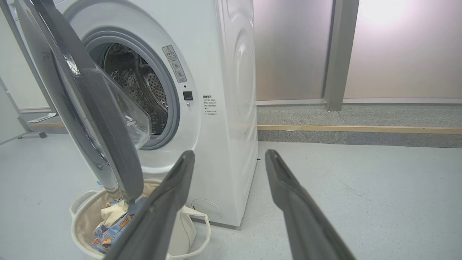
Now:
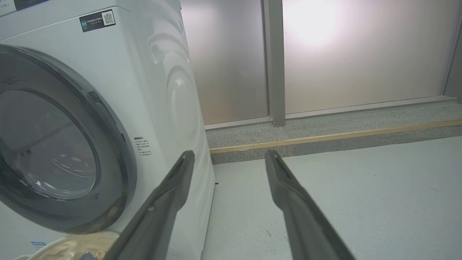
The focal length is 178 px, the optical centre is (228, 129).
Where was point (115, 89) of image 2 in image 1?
[191, 45]
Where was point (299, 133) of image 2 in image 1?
[357, 120]
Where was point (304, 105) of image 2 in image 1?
[367, 90]
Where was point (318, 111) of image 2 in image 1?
[382, 99]
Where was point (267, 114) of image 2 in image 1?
[321, 96]
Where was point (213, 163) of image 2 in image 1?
[258, 139]
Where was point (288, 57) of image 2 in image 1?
[358, 33]
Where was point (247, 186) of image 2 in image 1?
[290, 166]
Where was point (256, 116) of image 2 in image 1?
[307, 96]
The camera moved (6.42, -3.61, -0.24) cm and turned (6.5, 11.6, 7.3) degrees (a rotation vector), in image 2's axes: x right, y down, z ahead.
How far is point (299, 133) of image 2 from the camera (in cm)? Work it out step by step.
Same point in image 1: (357, 120)
Lens distortion: small
With the camera's turn undone = (357, 120) rotated by (-6.5, -11.6, -7.3) degrees = (308, 128)
Parallax in x = 308 - 299 = 9 px, too small to triangulate
Estimated depth ~ 117.2 cm
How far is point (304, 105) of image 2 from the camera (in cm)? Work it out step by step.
Same point in image 1: (367, 90)
Lens distortion: small
With the camera's turn undone = (367, 90) rotated by (-6.5, -11.6, -7.3) degrees = (310, 101)
Parallax in x = 310 - 304 = 6 px, too small to triangulate
Estimated depth ~ 136.2 cm
